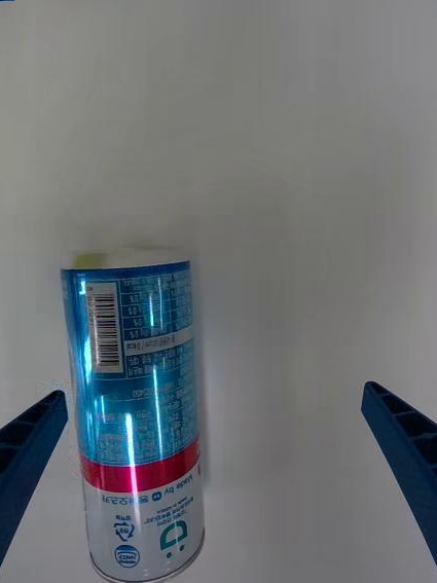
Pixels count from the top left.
Give me the range from the camera to the surface at (x=35, y=557). (in cm) 21.4
Where along the depth axis is the can at (x=136, y=425), counting from the camera, in cm? 15.0
Report the depth value at the surface at (x=338, y=34). (in cm) 17.9
